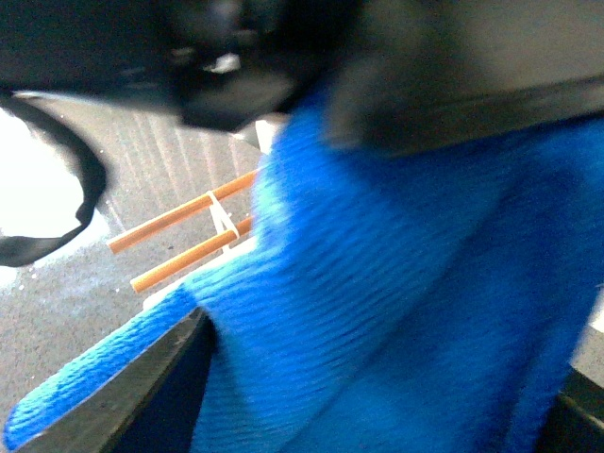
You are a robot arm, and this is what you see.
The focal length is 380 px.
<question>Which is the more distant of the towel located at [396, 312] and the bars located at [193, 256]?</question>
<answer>the bars</answer>
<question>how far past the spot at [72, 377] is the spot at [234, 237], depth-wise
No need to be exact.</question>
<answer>~0.34 meters</answer>
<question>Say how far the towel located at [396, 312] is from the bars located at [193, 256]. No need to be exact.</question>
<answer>~0.36 meters</answer>
